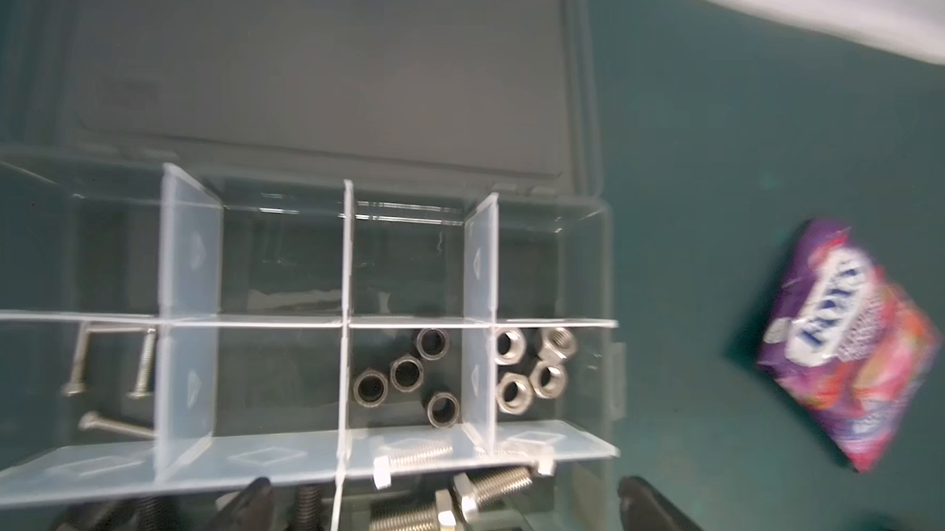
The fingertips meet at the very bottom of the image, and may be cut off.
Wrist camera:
> Tell me how much farther the gripper must advance to line up with the purple candy bag at (846, 346). Give it in inches. No need to be exact. Say it as you would aloud.
Six inches
> Sideways adjustment for the purple candy bag at (846, 346)? Give it in inches. No need to be exact. Say it as you would aloud.
Twelve inches right
